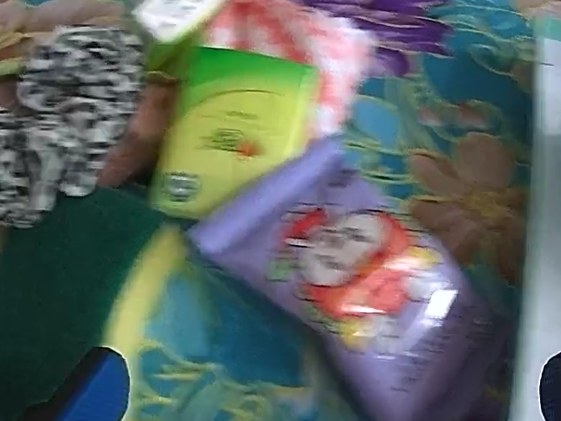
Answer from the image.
(1) What is the length of the purple wipes pack seen at (310, 235) at its widest or tallest, whichever is longer?
Options: 101 millimeters | 56 millimeters | 181 millimeters
Solution: 101 millimeters
(2) Please compute the straight-line distance between the green cloth seen at (60, 272) and the purple wipes pack seen at (310, 235).
Options: 86 millimeters | 130 millimeters | 56 millimeters
Solution: 86 millimeters
